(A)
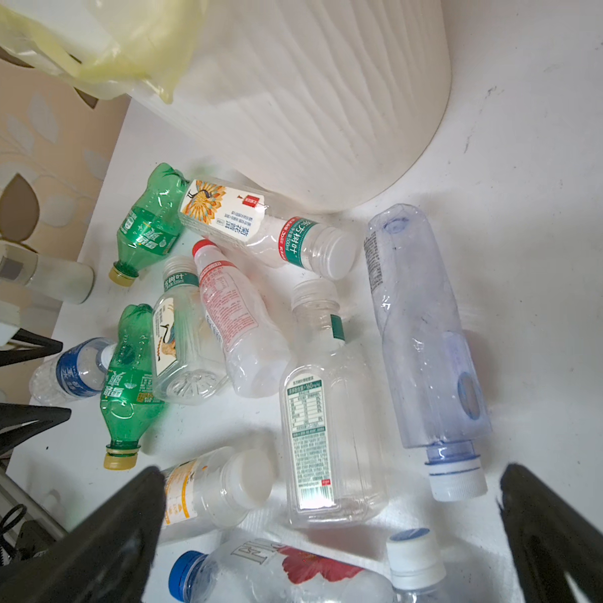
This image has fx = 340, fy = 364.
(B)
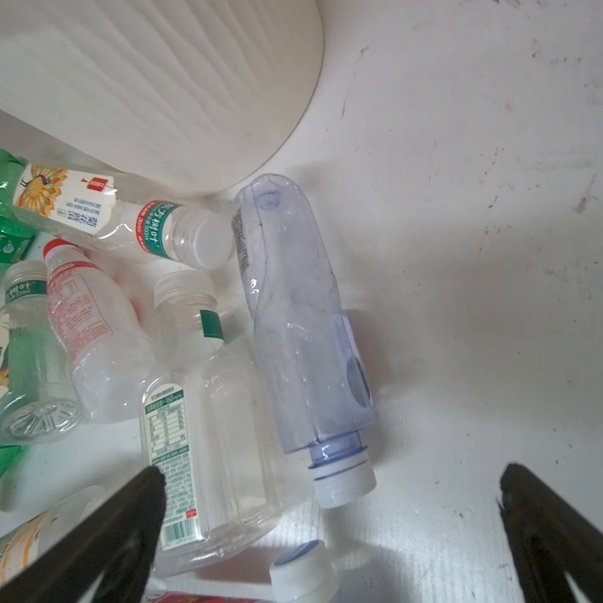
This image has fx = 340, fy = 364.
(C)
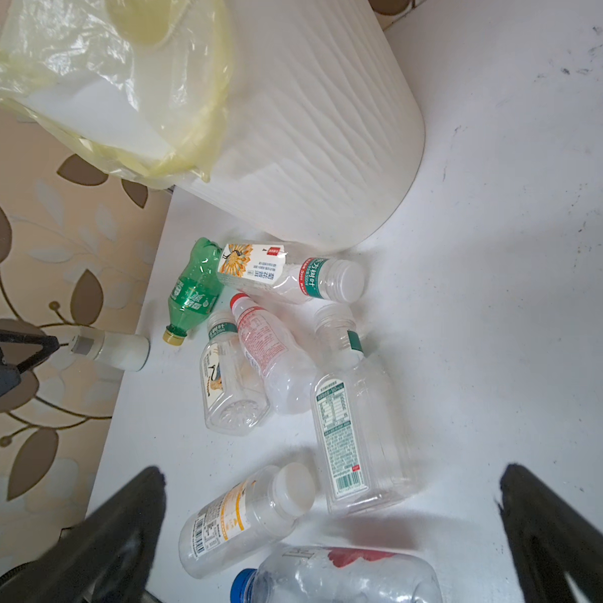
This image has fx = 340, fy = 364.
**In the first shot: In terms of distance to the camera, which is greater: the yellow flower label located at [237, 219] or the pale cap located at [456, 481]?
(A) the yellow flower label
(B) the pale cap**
A

